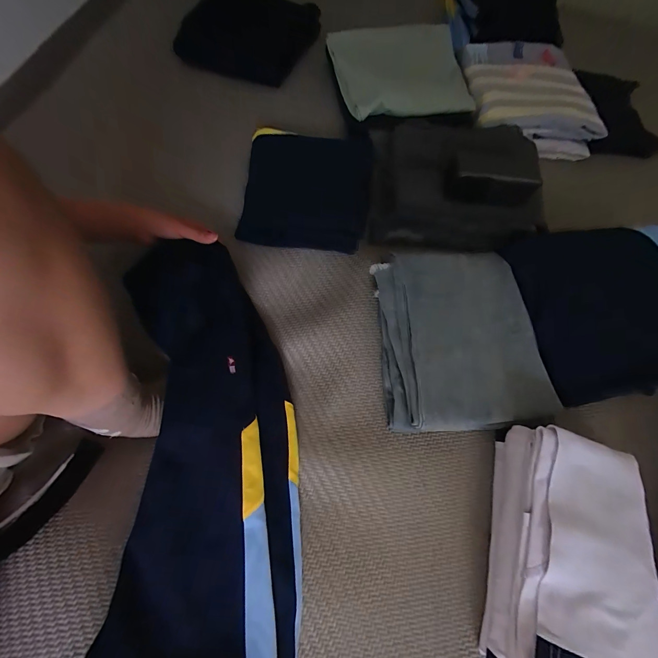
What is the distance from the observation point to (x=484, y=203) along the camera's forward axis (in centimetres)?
50.3

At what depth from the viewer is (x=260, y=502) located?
35.9 cm

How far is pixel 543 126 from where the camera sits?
60.6cm

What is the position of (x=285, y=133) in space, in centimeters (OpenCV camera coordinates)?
(-7.6, -34.5, 55.1)

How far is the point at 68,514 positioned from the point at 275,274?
407 mm

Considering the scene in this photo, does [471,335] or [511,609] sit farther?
[471,335]

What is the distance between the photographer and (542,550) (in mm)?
321

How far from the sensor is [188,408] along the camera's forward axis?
388 millimetres

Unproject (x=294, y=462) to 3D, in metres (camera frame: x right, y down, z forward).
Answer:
(-0.043, 0.170, 0.395)

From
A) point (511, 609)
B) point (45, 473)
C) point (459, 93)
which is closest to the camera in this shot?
point (511, 609)

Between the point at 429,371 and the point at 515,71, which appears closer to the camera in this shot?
the point at 429,371

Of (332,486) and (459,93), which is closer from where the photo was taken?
(332,486)

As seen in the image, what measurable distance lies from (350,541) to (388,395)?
185 mm

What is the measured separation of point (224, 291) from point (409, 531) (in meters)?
0.40

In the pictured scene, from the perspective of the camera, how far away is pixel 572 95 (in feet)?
2.02

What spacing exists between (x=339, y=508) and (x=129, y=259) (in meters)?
0.44

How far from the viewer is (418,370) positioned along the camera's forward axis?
1.359 feet

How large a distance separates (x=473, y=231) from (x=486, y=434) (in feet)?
1.06

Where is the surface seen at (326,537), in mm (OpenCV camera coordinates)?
(-3, 253, 379)

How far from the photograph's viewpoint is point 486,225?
0.52 metres

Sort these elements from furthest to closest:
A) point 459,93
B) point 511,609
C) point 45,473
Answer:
1. point 459,93
2. point 45,473
3. point 511,609

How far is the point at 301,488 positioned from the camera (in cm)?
39.5

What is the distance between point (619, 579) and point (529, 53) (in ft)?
3.03
